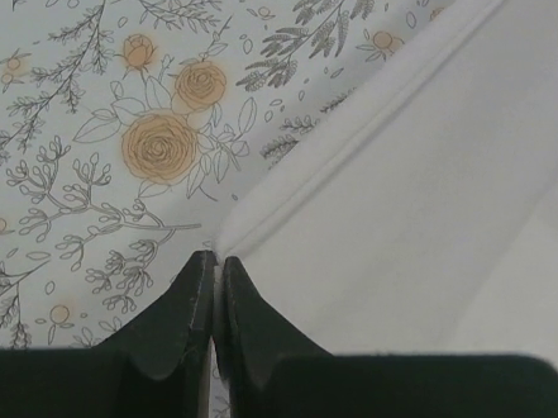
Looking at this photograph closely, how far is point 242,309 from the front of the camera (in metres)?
0.099

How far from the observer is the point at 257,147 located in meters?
0.259

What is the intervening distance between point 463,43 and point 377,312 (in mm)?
146

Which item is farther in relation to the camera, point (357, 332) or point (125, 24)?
point (125, 24)

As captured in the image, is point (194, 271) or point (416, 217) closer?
point (194, 271)

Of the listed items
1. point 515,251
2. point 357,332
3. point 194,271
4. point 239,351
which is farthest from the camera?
point 515,251

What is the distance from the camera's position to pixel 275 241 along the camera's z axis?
23.1 centimetres

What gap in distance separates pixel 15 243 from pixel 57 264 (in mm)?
24

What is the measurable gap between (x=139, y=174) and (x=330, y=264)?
4.14 inches

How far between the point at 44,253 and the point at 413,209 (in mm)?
181

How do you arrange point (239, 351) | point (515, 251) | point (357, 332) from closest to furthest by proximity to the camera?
point (239, 351)
point (357, 332)
point (515, 251)

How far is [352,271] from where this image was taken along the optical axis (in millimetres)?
237

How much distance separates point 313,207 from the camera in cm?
23.7

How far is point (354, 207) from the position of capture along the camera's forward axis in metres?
0.241

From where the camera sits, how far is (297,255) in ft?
0.763

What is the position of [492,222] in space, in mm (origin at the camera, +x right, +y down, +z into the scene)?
(104, 7, 257)

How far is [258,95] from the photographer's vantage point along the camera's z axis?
265 millimetres

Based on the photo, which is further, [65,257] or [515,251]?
[515,251]

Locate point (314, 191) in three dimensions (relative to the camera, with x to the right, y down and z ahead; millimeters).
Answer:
(16, -8, 236)

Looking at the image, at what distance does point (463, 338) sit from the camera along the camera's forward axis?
244 millimetres

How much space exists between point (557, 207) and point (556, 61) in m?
0.080

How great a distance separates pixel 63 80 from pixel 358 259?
17.8cm

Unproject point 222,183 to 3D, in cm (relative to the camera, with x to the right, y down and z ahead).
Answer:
(-3.0, -1.3, 25.3)
